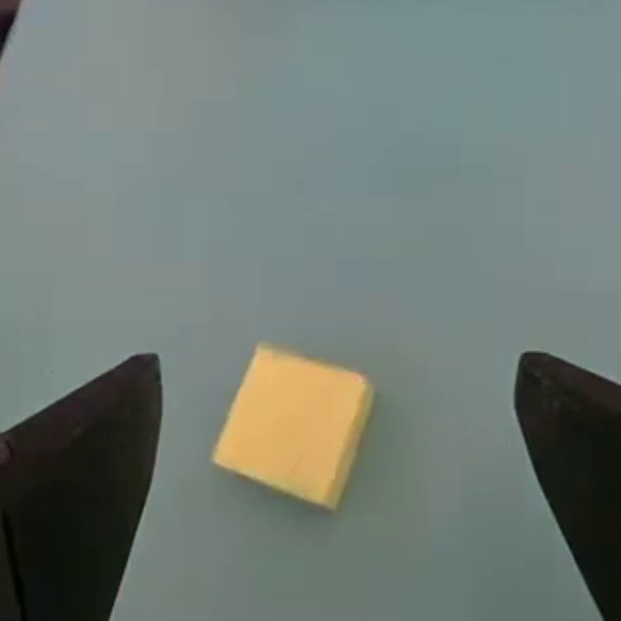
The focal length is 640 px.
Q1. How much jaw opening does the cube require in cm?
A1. around 3.2 cm

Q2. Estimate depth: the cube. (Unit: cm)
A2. around 15.1 cm

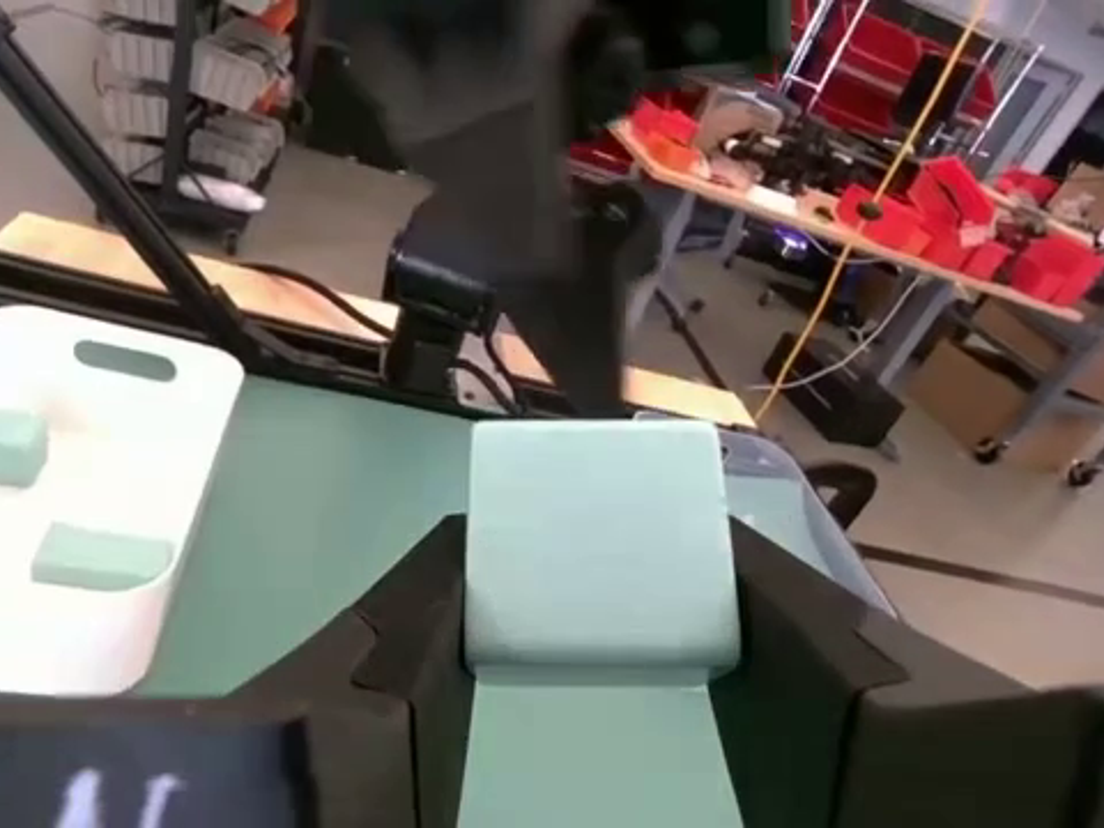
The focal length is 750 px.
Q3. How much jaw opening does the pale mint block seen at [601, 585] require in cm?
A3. around 3.1 cm

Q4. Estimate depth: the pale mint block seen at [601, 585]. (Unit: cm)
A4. around 8.7 cm

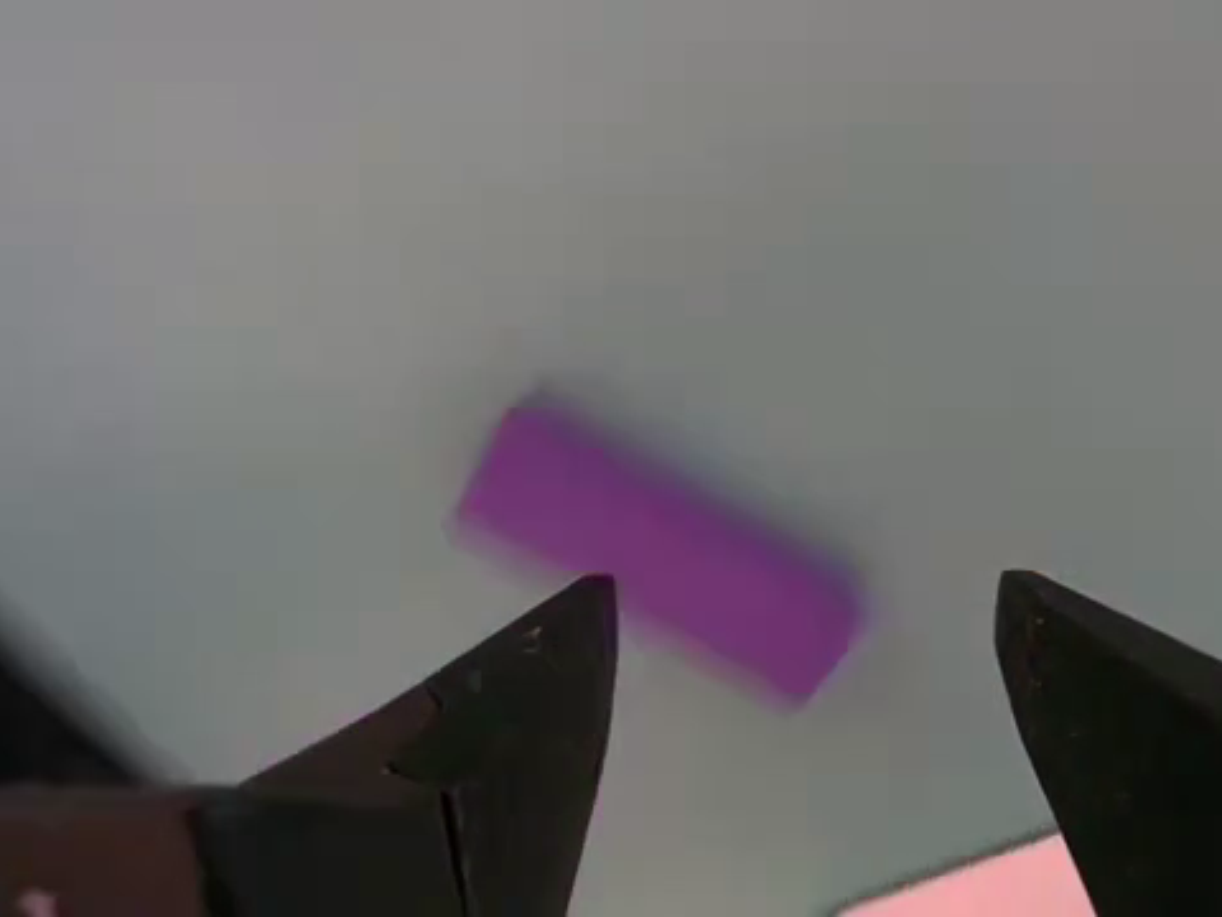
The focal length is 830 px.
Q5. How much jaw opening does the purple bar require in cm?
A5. around 2.5 cm

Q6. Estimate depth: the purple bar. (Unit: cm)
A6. around 14.4 cm

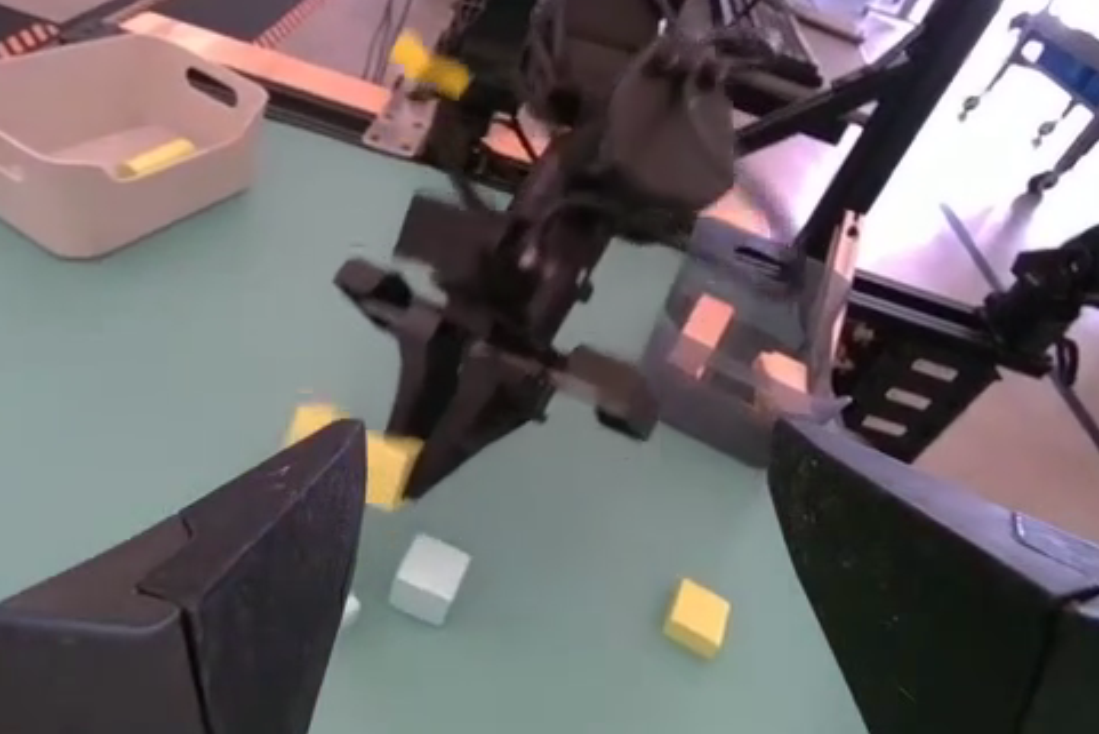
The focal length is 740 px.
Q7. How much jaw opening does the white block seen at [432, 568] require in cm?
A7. around 2.9 cm

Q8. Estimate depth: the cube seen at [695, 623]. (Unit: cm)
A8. around 40.0 cm

